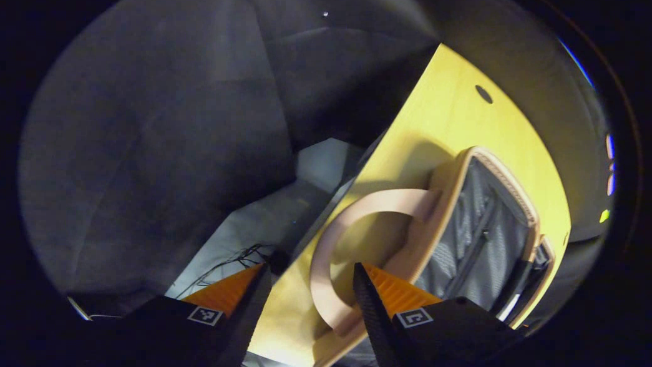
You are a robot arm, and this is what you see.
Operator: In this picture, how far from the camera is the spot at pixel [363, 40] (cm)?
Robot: Around 37.2 cm.
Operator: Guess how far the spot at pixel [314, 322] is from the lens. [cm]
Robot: Roughly 17.1 cm from the viewpoint.
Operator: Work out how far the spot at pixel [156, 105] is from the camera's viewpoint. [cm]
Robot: I'd estimate 22.5 cm.
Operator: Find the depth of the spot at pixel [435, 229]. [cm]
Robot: 13.2 cm, roughly.
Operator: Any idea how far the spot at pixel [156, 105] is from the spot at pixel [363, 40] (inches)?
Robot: About 19.2 in, straight-line.
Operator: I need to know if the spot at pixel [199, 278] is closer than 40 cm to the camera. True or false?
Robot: False.
